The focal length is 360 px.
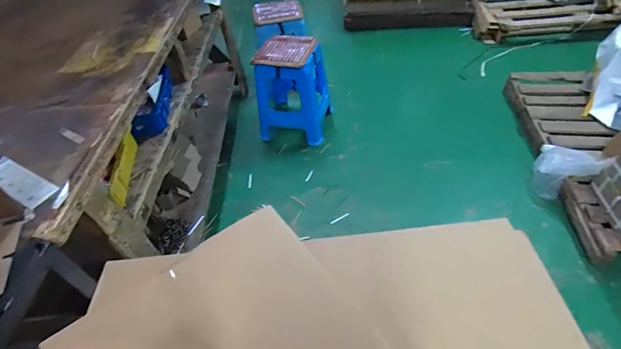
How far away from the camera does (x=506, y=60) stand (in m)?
2.349

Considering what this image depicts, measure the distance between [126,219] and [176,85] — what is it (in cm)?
63.4

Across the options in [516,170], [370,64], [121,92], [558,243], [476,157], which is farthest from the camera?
[370,64]

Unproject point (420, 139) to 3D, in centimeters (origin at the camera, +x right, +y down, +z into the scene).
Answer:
(62.2, -19.6, 201.5)

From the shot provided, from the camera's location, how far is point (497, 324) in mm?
636

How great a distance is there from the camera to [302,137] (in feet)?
6.226

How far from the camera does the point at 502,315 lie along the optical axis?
648mm

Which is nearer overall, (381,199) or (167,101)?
(167,101)

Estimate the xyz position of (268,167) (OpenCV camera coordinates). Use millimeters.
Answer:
(-211, -33, 1810)

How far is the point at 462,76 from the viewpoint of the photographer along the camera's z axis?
2270 mm

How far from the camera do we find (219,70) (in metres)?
2.049

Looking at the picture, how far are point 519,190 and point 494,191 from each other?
103 millimetres

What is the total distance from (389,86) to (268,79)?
894 millimetres

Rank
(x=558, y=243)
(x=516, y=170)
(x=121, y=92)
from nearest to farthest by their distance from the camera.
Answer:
1. (x=121, y=92)
2. (x=558, y=243)
3. (x=516, y=170)

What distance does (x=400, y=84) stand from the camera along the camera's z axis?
2.314 metres

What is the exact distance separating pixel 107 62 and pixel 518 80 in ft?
6.660

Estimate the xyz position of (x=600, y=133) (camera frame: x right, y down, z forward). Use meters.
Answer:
(1.339, -0.190, 1.656)

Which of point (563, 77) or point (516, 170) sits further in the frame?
point (563, 77)

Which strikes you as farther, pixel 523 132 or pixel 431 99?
pixel 431 99

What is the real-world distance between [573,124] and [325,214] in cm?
128.1

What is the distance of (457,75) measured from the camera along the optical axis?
2.277 metres

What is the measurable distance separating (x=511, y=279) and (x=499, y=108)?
159.5cm

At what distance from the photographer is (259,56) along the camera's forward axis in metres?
1.702
